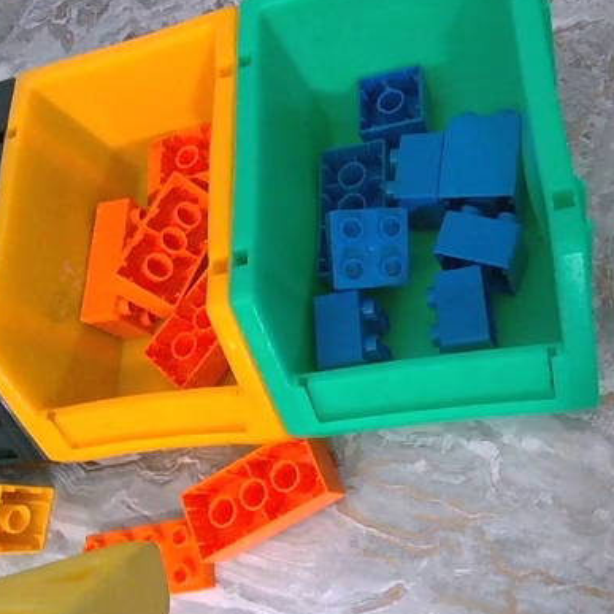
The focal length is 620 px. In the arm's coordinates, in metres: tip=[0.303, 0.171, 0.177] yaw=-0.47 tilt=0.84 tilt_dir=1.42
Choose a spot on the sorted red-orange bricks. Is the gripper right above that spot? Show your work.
Sorted red-orange bricks: at (165, 262)
Where the gripper would land: (536, 558)
Gap right in the image: about -0.153 m
Gap up in the image: about 0.133 m
Image right, in the arm's axes = (cos(yaw), sin(yaw)) = (cos(-0.47), sin(-0.47)) = (0.892, -0.453)
Image up, in the arm's axes = (-sin(yaw), cos(yaw)) = (0.453, 0.892)
Move = gap right * image right + gap up * image up = -0.153 * (0.892, -0.453) + 0.133 * (0.453, 0.892) = (-0.076, 0.188) m
Goal = tip + move = (0.303, 0.171) + (-0.076, 0.188) = (0.227, 0.359) m
Length of the move = sqrt((-0.076)^2 + 0.188^2) = 0.203 m
Lined up (within 0.02 m)? 0.203 >= 0.02, so no
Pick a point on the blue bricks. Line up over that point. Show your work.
Blue bricks: at (372, 246)
Where the gripper would land: (536, 558)
Gap right in the image: about -0.049 m
Gap up in the image: about 0.120 m
Image right, in the arm's axes = (cos(yaw), sin(yaw)) = (cos(-0.47), sin(-0.47)) = (0.892, -0.453)
Image up, in the arm's axes = (-sin(yaw), cos(yaw)) = (0.453, 0.892)
Move = gap right * image right + gap up * image up = -0.049 * (0.892, -0.453) + 0.120 * (0.453, 0.892) = (0.011, 0.129) m
Goal = tip + move = (0.303, 0.171) + (0.011, 0.129) = (0.314, 0.300) m
Length of the move = sqrt(0.011^2 + 0.129^2) = 0.129 m
Lined up already (within 0.02 m)? 0.129 >= 0.02, so no
